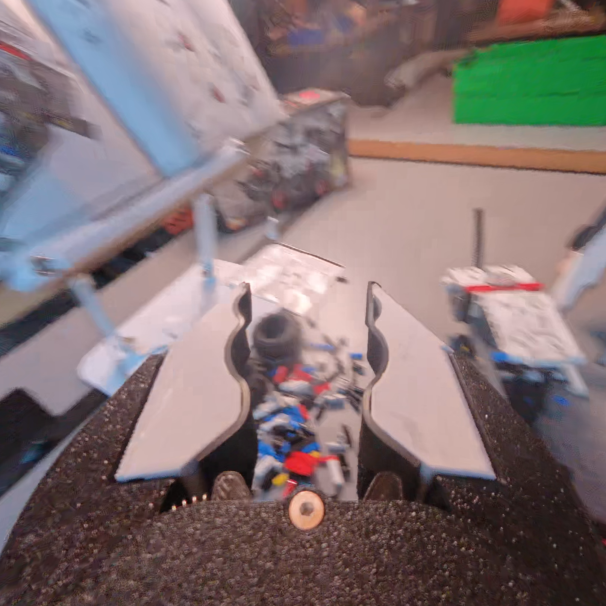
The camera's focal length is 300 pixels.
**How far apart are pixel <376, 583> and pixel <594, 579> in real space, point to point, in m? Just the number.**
0.036

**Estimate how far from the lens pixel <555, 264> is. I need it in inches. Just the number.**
13.8

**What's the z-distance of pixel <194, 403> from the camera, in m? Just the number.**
0.076

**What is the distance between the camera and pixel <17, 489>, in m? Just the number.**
0.255

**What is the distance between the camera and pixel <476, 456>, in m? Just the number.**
0.062

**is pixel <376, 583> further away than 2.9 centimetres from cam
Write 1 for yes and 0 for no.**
1

